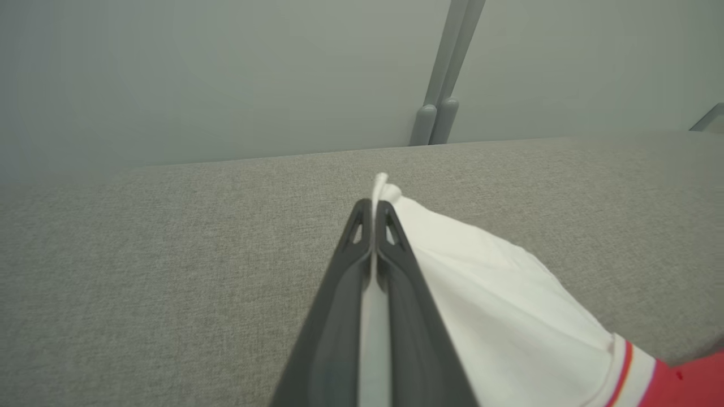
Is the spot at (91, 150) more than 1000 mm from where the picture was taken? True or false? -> False.
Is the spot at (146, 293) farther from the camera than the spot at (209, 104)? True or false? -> False.
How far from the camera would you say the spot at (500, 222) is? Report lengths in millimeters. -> 199
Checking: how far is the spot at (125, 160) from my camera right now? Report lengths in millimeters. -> 451
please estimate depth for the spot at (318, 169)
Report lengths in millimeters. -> 231
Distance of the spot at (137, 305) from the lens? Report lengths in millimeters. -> 144
